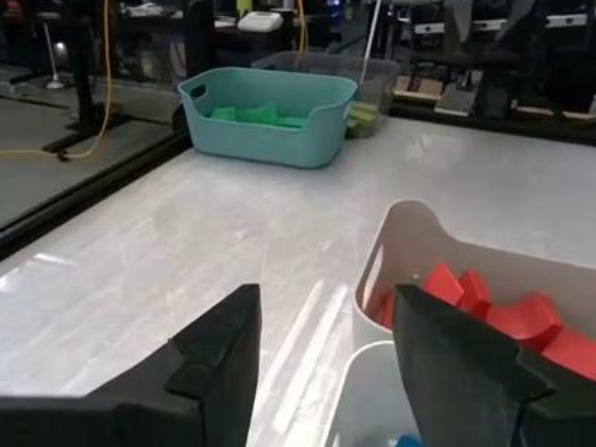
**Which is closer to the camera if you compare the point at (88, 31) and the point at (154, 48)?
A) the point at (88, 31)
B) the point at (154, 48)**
A

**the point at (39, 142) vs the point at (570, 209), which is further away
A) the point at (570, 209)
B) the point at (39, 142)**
B

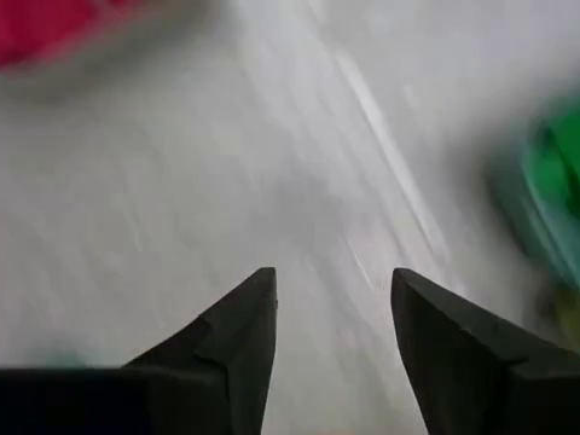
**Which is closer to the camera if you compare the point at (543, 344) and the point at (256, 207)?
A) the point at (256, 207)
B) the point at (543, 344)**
B

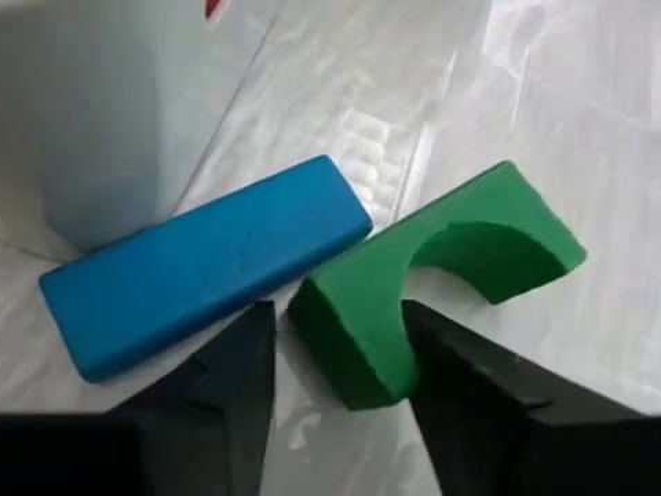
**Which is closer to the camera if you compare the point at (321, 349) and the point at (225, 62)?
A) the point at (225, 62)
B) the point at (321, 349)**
B

